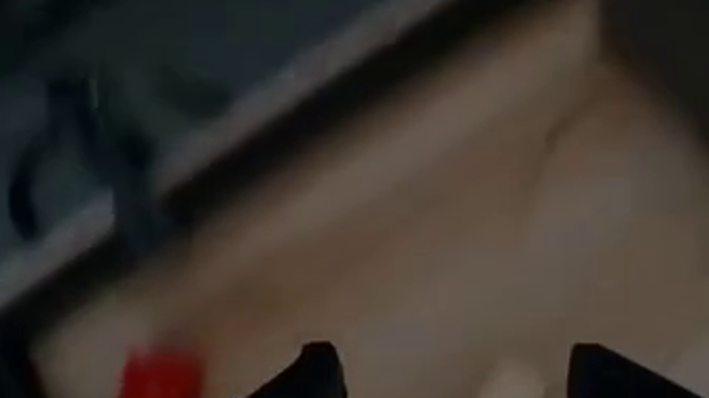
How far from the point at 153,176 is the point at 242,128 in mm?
50

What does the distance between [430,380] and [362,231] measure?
7.9cm

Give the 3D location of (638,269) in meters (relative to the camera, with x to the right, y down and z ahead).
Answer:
(0.128, 0.032, 0.300)

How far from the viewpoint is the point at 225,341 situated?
1.102 ft

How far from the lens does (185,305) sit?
1.138ft

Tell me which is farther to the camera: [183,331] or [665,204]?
[183,331]

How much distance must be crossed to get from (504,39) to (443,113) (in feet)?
0.162

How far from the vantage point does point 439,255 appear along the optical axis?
0.324 meters

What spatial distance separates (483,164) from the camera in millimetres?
332

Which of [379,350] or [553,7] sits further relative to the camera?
[553,7]

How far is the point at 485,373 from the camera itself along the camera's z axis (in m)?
0.302

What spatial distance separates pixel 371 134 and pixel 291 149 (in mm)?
41

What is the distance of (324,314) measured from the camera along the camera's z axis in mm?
328

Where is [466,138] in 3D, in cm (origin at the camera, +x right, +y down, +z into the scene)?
(5.6, -2.9, 33.9)

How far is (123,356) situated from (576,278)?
22.5cm

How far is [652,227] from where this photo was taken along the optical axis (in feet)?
0.998

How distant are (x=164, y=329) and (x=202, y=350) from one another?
24mm

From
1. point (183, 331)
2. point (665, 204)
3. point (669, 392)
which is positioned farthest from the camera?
point (183, 331)

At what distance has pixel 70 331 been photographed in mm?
357

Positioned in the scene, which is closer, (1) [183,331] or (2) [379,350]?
(2) [379,350]

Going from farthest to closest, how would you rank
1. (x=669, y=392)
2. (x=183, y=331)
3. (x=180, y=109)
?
(x=180, y=109), (x=183, y=331), (x=669, y=392)

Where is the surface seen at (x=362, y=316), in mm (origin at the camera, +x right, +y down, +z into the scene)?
(4, 56, 323)

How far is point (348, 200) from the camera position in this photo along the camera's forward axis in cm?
34.3
